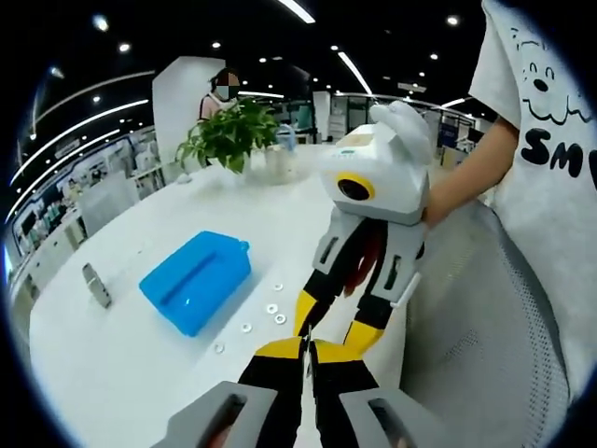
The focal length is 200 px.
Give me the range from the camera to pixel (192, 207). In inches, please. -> 22.3 inches
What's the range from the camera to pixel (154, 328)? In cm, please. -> 21.2 centimetres
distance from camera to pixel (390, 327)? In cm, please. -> 22.4 centimetres
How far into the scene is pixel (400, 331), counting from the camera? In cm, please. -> 21.6 centimetres
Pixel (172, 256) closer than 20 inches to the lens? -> yes
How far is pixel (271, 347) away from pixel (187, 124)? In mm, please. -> 3621 millimetres
